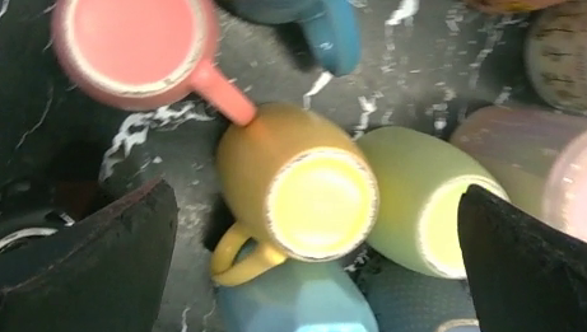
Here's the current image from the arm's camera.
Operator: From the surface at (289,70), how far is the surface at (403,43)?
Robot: 81 millimetres
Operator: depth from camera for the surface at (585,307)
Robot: 76 millimetres
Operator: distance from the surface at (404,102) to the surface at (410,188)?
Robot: 102 millimetres
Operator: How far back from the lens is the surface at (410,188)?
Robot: 292 millimetres
